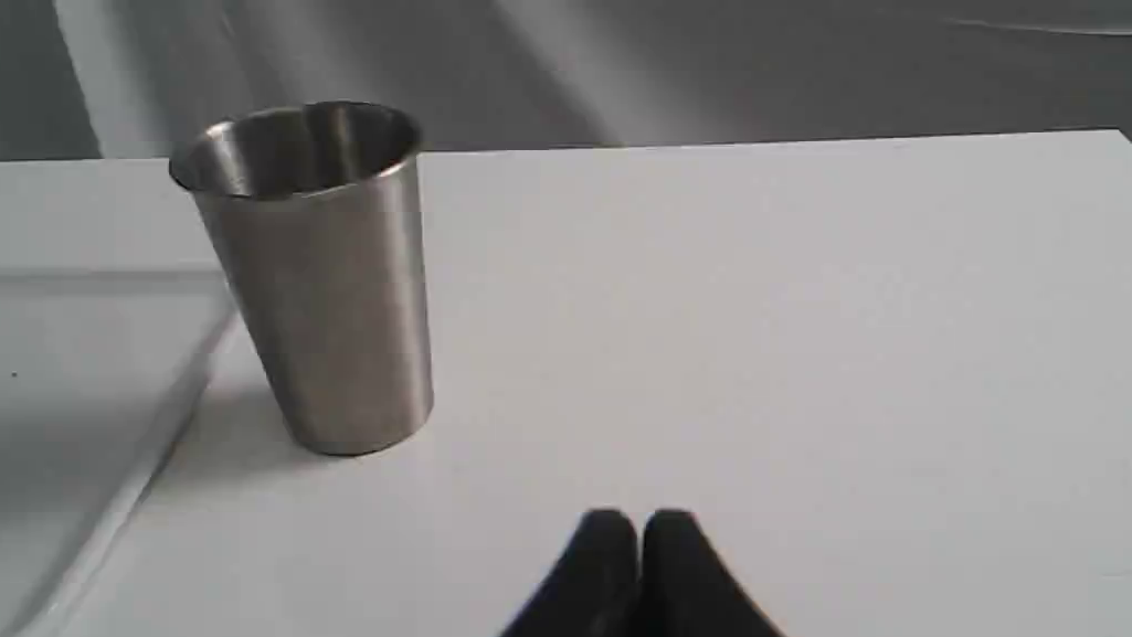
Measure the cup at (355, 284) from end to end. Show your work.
Actual size ≈ 13.6 cm
Edge pixels: (274, 109), (421, 424)
Apparent size = √((421 − 274)² + (424 − 109)²) = 348 px
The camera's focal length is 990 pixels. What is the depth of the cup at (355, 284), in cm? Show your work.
Distance = focal length × actual size ÷ apparent size = 990 × 13.6 ÷ 348 = 38.7 cm
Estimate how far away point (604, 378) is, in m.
0.448
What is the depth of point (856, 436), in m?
0.413
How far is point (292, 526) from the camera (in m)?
0.368
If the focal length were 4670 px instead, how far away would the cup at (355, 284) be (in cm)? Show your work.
Distance = focal length × actual size ÷ apparent size = 4670 × 13.6 ÷ 348 = 182.5 cm
